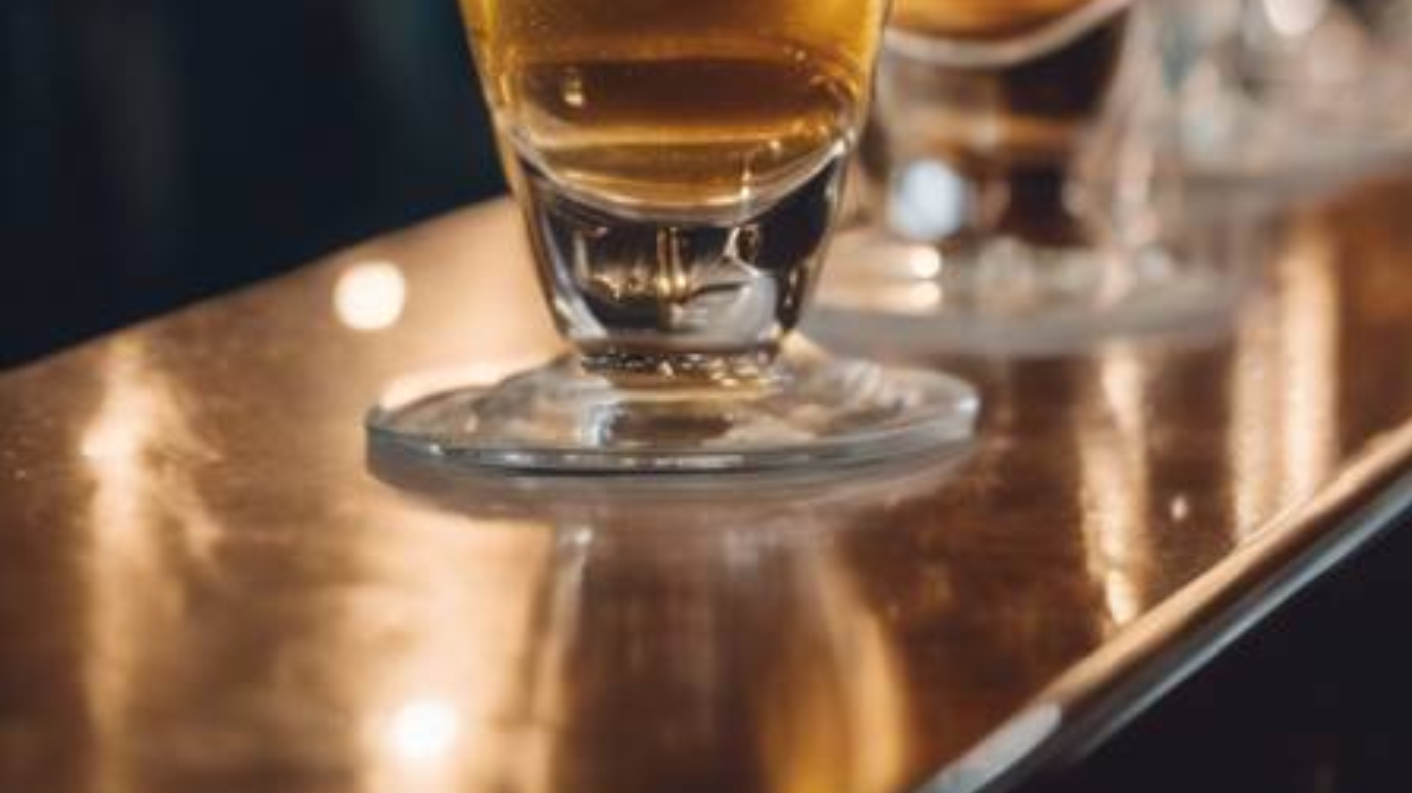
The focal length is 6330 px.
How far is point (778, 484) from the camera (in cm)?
76.6
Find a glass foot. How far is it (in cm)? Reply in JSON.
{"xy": [677, 421], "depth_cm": 78.1}
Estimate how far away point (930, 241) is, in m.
0.927
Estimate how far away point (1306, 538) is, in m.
0.746
